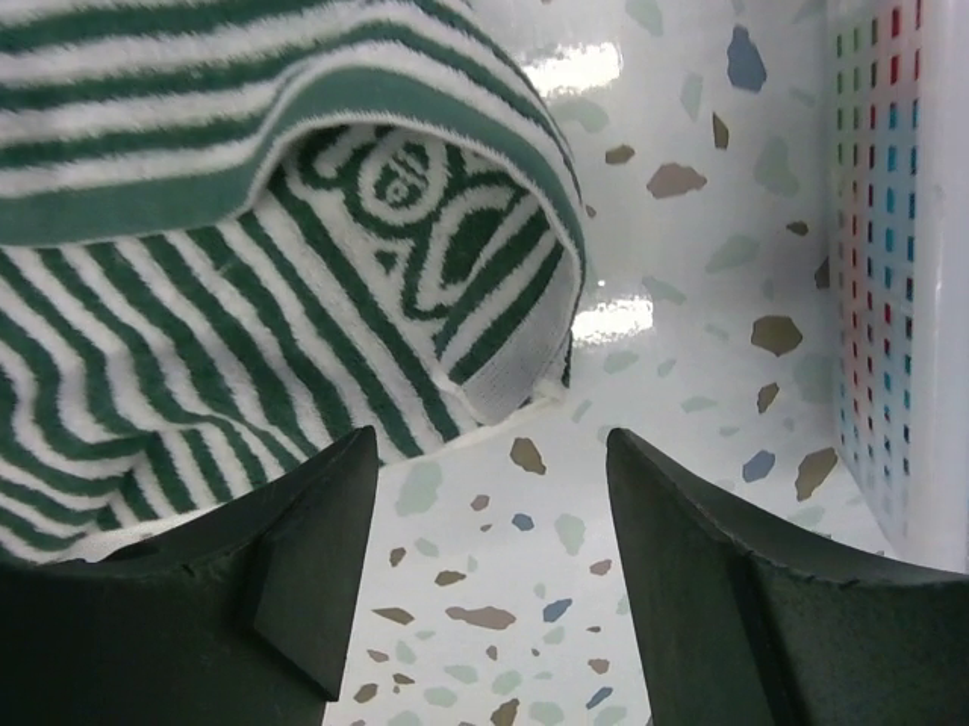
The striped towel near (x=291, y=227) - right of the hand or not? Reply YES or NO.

NO

